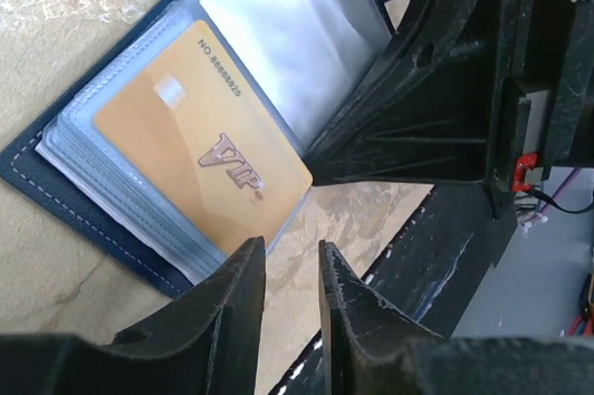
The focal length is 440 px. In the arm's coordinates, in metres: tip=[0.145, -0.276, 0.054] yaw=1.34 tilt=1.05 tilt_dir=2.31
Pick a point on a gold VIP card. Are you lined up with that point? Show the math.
Gold VIP card: pixel (189, 121)
Spot straight below the gripper: (236, 237)
Offset right in the picture ≈ -0.022 m
Offset up in the picture ≈ 0.044 m
Picture right, in the arm's axes = (cos(yaw), sin(yaw)) = (cos(1.34), sin(1.34)) = (0.229, 0.973)
Picture up, in the arm's axes = (-sin(yaw), cos(yaw)) = (-0.973, 0.229)
Move = offset right × picture right + offset up × picture up = -0.022 × (0.229, 0.973) + 0.044 × (-0.973, 0.229) = (-0.048, -0.011) m
Target = tip + move = (0.145, -0.276) + (-0.048, -0.011) = (0.097, -0.287) m
Distance to move = √((-0.048)² + (-0.011)²) = 0.049 m
Lined up (within 0.02 m)? 0.049 ≥ 0.02, so no
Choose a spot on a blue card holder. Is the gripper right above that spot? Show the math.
Blue card holder: pixel (20, 165)
Spot straight below the gripper: (236, 237)
Offset right in the picture ≈ -0.070 m
Offset up in the picture ≈ 0.029 m
Picture right, in the arm's axes = (cos(yaw), sin(yaw)) = (cos(1.34), sin(1.34)) = (0.229, 0.973)
Picture up, in the arm's axes = (-sin(yaw), cos(yaw)) = (-0.973, 0.229)
Move = offset right × picture right + offset up × picture up = -0.070 × (0.229, 0.973) + 0.029 × (-0.973, 0.229) = (-0.044, -0.061) m
Target = tip + move = (0.145, -0.276) + (-0.044, -0.061) = (0.101, -0.337) m
Distance to move = √((-0.044)² + (-0.061)²) = 0.075 m
Lined up (within 0.02 m)? 0.075 ≥ 0.02, so no
